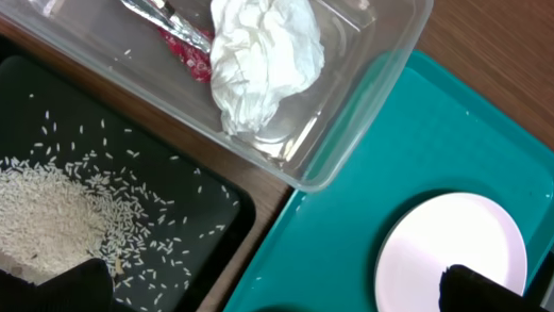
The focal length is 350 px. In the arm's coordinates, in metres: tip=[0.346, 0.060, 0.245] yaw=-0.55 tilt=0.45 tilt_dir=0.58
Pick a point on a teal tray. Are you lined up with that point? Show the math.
Teal tray: at (442, 145)
Going straight down, the gripper lands at: (224, 178)
Gap right in the image ~ 0.241 m
Gap up in the image ~ 0.035 m
Image right, in the arm's axes = (cos(yaw), sin(yaw)) = (cos(-0.55), sin(-0.55)) = (0.853, -0.523)
Image up, in the arm's axes = (-sin(yaw), cos(yaw)) = (0.523, 0.853)
Move = gap right * image right + gap up * image up = 0.241 * (0.853, -0.523) + 0.035 * (0.523, 0.853) = (0.224, -0.096) m
Goal = tip + move = (0.346, 0.060) + (0.224, -0.096) = (0.570, -0.036) m
Distance to move = sqrt(0.224**2 + (-0.096)**2) = 0.244 m
Lined up (within 0.02 m)? 0.244 >= 0.02, so no
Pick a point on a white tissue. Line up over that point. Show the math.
White tissue: at (268, 49)
Going straight down, the gripper lands at: (224, 178)
Gap right in the image ~ 0.034 m
Gap up in the image ~ 0.116 m
Image right, in the arm's axes = (cos(yaw), sin(yaw)) = (cos(-0.55), sin(-0.55)) = (0.853, -0.523)
Image up, in the arm's axes = (-sin(yaw), cos(yaw)) = (0.523, 0.853)
Move = gap right * image right + gap up * image up = 0.034 * (0.853, -0.523) + 0.116 * (0.523, 0.853) = (0.090, 0.081) m
Goal = tip + move = (0.346, 0.060) + (0.090, 0.081) = (0.436, 0.141) m
Distance to move = sqrt(0.090**2 + 0.081**2) = 0.121 m
Lined up to begin with (within 0.02 m)? 0.121 >= 0.02, so no
